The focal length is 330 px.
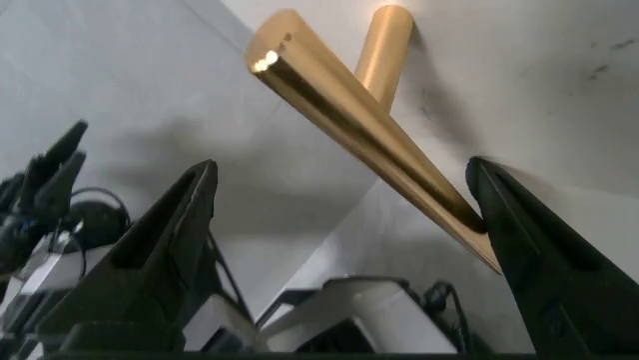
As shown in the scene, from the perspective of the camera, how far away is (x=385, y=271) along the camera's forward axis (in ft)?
2.70

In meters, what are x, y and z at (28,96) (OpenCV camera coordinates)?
(-0.480, -0.136, 0.520)

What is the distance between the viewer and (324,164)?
80.8 cm

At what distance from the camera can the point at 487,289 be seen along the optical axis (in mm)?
647

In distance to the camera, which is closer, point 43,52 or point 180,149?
point 43,52

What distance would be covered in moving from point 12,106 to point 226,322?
49.4 centimetres

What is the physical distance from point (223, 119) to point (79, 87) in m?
0.23

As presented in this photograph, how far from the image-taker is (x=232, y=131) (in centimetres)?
66.1

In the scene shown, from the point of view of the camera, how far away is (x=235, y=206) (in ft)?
2.56

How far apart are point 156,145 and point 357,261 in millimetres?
581

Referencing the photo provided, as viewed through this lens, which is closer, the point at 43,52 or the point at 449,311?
the point at 43,52

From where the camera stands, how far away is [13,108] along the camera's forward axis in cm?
52.2

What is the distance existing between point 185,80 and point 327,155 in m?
0.36

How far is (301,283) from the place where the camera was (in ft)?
3.34

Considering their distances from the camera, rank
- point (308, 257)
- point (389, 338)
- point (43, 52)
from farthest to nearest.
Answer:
point (308, 257) → point (389, 338) → point (43, 52)

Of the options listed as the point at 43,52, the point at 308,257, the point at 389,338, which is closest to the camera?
the point at 43,52

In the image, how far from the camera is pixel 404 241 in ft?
2.66

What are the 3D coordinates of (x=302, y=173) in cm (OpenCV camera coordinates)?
(-4.8, -1.5, 79.7)

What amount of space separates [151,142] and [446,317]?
65.7cm

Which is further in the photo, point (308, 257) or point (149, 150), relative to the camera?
point (308, 257)

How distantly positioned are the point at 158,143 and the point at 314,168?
13.84 inches

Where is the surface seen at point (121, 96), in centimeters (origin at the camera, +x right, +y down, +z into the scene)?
(-34.1, -14.1, 54.5)

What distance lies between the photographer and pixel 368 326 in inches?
25.41
